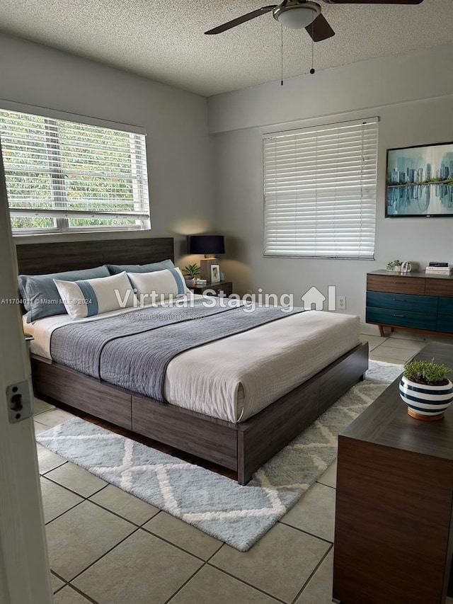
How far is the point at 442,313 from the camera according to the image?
4359 mm

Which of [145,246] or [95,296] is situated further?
[145,246]

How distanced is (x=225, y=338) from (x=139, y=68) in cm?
335

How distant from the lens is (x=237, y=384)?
2.30 metres

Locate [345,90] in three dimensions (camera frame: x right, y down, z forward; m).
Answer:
(1.31, -2.33, 4.87)

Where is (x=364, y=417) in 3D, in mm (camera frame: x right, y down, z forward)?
(510, 427, 1640)

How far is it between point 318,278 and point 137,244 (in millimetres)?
2243

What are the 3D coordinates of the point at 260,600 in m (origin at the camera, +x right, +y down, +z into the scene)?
(0.13, 1.11, 1.65)

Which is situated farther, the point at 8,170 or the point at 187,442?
the point at 8,170

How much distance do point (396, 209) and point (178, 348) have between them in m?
3.24

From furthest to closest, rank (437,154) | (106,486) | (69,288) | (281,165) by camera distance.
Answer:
(281,165), (437,154), (69,288), (106,486)

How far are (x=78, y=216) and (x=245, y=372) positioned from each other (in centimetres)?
293

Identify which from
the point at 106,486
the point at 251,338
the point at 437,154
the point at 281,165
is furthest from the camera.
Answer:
the point at 281,165

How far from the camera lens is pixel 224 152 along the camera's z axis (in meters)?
6.07

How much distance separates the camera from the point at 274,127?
557 centimetres

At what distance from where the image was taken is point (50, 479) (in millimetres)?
2445

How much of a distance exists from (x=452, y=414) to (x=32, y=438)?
4.84 feet

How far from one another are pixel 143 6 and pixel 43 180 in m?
1.75

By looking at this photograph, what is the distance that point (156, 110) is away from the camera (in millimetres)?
5223

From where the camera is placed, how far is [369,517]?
147 cm

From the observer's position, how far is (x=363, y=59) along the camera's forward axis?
183 inches

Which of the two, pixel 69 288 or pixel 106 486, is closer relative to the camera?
pixel 106 486

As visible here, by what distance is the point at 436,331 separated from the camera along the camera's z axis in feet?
14.5
